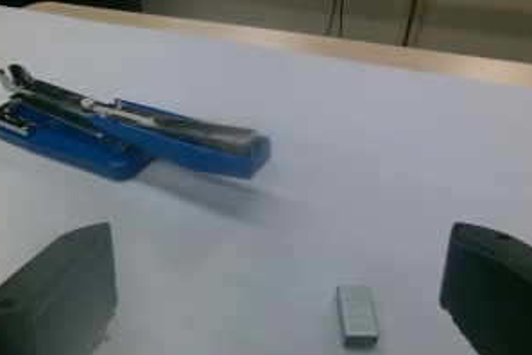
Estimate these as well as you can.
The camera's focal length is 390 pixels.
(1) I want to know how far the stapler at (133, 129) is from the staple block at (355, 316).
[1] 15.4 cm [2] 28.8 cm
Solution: 1
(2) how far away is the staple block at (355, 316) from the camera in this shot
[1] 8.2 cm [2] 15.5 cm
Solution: 2
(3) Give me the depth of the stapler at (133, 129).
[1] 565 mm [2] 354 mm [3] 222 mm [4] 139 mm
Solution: 3
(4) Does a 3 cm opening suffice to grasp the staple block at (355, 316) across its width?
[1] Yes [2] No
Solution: 1
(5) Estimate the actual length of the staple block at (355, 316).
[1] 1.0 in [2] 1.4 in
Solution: 1
